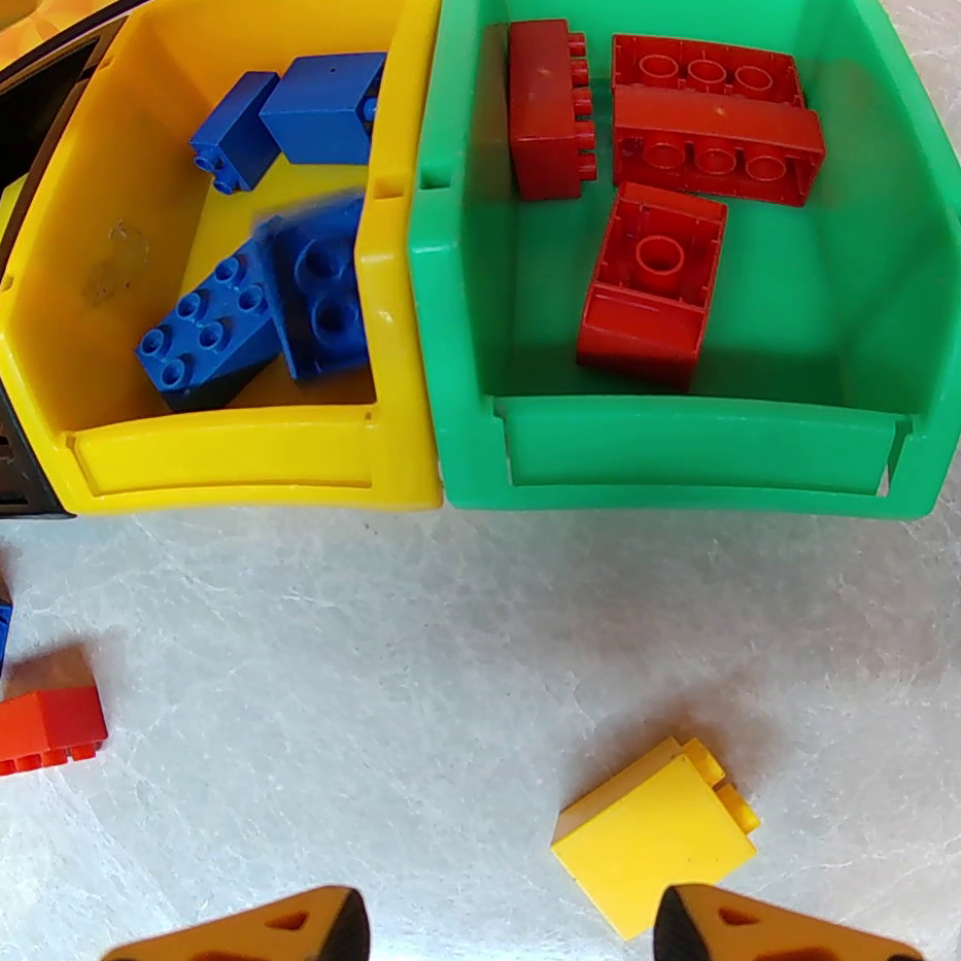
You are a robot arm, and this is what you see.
Is the gripper's left side, from the camera's view, the side facing the edge blue brick located at 233,146?
=> yes
If the robot grabbed at the view's centre and missed the green bin located at 855,304, which way should the next attempt move, right or left?
=> right
Suppose a robot must pull the green bin located at 855,304, not push it, so it ends up further off-centre in the image. Which side of the green bin located at 855,304 should the gripper hold, right or left?
=> right
